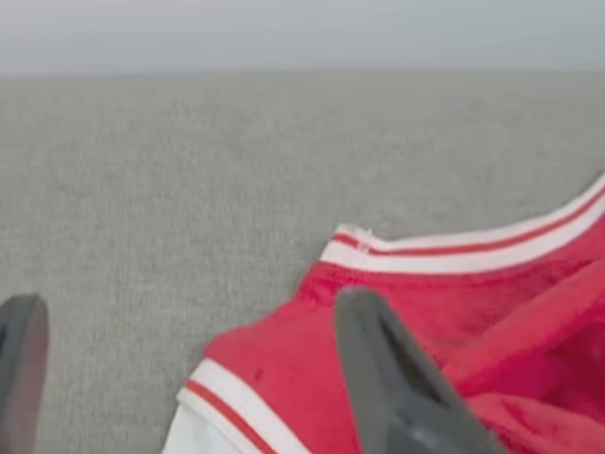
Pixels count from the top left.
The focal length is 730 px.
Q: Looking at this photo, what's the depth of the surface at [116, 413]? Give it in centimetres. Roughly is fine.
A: From the lens, the surface at [116, 413] is about 27 cm away.
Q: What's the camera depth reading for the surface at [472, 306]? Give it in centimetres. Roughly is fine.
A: The scene depth at the surface at [472, 306] is 31 cm.
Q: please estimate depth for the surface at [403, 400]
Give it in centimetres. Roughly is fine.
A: The estimated depth of the surface at [403, 400] from the camera is 8 cm.
